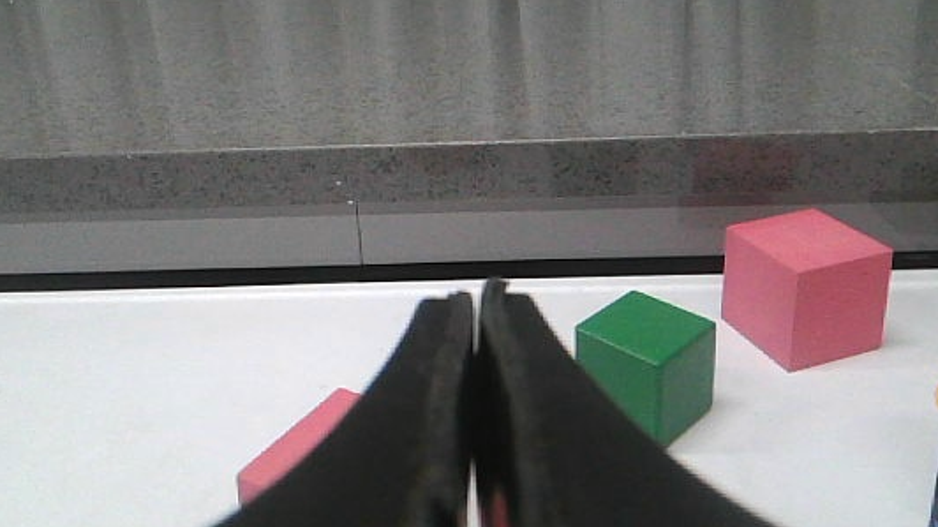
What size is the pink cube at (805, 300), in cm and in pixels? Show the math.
Real size: about 8.9 cm
Edge pixels: (802, 368), (810, 211)
Apparent size = sqrt((810 - 802)^2 + (368 - 211)^2) = 157 px
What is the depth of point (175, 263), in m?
0.577
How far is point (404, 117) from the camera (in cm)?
58.6
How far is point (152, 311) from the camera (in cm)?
54.6
